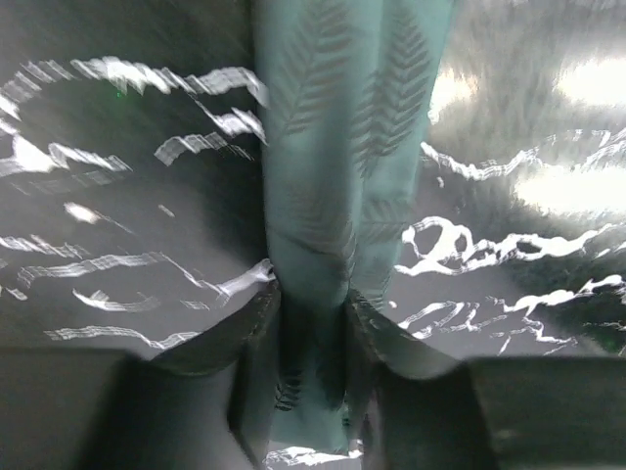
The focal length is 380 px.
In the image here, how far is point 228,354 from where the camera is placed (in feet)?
0.24

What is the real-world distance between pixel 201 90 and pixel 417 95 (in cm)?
6.0

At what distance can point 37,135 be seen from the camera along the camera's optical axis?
104mm

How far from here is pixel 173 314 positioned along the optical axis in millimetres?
151

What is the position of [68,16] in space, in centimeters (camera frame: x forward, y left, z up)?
(9.0, 5.8, 5.3)

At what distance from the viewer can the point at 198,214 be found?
12.6cm

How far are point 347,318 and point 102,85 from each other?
3.60 inches

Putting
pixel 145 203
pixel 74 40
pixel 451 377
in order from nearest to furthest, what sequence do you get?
pixel 451 377 < pixel 74 40 < pixel 145 203

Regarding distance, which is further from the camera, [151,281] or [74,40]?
[151,281]

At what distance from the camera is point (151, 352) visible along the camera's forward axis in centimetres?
16.2

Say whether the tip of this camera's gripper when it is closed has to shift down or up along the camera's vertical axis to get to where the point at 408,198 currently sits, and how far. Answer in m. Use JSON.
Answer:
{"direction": "up", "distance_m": 0.033}

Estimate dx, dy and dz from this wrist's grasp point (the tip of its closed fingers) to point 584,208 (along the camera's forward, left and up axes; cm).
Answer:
(0.0, -10.9, 3.1)

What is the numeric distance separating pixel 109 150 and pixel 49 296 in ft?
0.21

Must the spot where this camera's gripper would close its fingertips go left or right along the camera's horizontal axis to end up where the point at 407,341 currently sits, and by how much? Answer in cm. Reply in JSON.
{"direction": "right", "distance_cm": 2.3}

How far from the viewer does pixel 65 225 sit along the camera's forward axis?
4.78 inches

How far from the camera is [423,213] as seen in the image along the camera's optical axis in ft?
0.46

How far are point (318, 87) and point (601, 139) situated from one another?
105 millimetres

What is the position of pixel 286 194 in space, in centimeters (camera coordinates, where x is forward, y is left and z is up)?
(11.3, 0.8, 1.3)

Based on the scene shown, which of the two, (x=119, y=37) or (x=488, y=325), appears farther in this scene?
(x=488, y=325)

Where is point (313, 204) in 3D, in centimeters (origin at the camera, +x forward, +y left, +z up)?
(11.3, 0.0, 1.0)

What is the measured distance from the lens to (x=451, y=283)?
0.16 metres

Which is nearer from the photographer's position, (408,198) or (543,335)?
(408,198)

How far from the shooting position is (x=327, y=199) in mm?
112

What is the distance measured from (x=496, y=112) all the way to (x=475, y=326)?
4.19 inches

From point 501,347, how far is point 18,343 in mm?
220

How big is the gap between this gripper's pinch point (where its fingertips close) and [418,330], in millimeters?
64

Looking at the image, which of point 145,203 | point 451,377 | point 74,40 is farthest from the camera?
point 145,203
